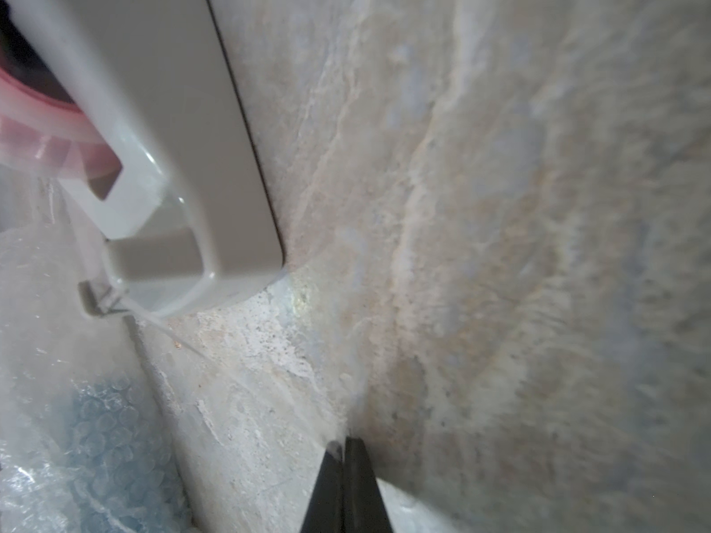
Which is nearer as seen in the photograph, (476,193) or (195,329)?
(476,193)

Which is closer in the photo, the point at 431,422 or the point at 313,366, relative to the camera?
the point at 431,422

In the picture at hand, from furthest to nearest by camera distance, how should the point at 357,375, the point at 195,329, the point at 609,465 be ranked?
the point at 195,329
the point at 357,375
the point at 609,465

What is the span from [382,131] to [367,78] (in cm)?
1.3

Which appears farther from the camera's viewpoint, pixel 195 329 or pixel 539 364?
pixel 195 329

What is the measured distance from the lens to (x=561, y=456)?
6.5cm

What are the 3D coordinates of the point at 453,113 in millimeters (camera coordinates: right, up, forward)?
(21, 31, 67)

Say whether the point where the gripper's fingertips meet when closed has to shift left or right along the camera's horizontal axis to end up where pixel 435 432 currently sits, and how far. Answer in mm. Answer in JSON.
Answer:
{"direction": "right", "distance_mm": 24}

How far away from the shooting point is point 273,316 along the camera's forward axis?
4.26 inches

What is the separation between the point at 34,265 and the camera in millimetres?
162

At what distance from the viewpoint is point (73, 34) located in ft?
0.230

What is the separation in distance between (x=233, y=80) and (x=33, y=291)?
164 millimetres

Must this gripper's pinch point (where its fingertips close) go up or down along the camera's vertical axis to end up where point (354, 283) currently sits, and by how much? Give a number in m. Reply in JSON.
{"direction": "up", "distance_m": 0.050}

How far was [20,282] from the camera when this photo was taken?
0.513 feet

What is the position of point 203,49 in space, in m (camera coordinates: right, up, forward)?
(-0.048, 0.063, 0.094)

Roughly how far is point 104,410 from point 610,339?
0.738ft

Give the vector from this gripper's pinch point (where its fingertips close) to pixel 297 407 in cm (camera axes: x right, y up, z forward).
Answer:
(-1.9, 0.6, 1.5)

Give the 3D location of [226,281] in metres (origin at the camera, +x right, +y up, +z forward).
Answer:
(-0.038, -0.004, 0.086)

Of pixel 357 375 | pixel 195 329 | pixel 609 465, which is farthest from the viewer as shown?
pixel 195 329

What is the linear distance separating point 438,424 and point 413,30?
89 millimetres

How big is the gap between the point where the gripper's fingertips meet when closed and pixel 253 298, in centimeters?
6.0

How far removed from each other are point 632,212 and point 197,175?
9.8 cm

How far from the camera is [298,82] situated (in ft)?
0.286

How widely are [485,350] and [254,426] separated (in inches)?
4.03

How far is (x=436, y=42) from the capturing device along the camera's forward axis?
2.62 inches

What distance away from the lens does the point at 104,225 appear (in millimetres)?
98

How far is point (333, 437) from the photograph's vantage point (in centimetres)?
10.1
